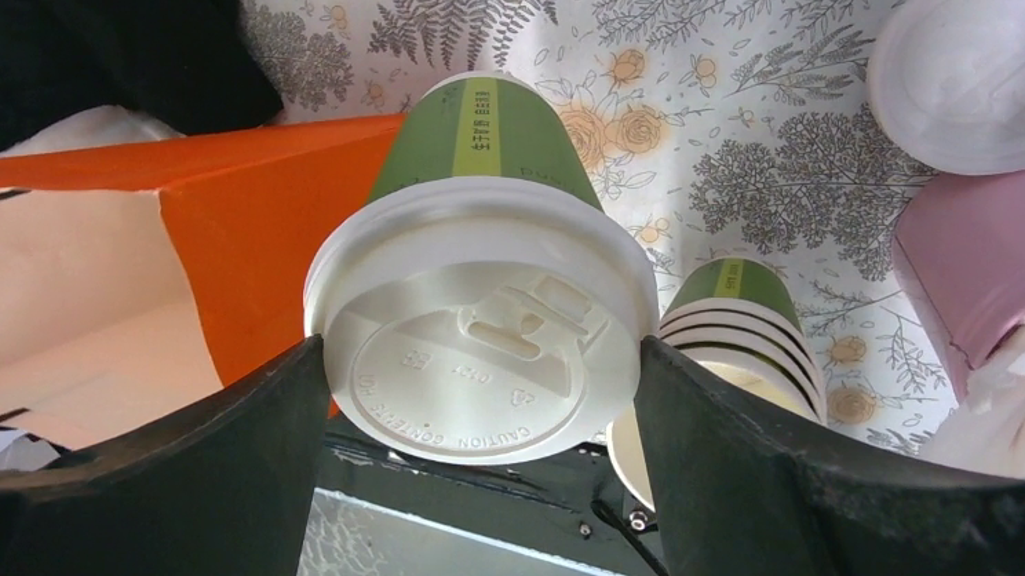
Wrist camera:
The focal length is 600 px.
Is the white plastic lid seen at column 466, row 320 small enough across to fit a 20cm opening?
yes
